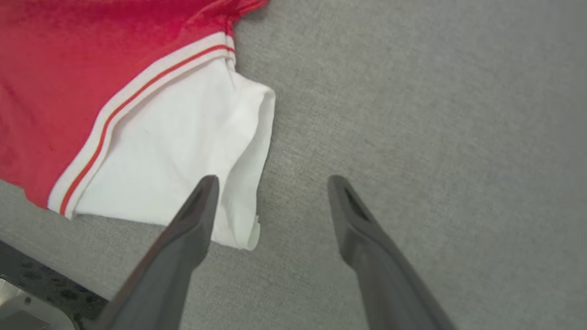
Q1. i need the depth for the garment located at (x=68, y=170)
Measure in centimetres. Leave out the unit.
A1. 16.2

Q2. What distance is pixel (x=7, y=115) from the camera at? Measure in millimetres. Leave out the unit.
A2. 162

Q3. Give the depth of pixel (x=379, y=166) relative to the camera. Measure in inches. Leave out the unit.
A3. 7.5

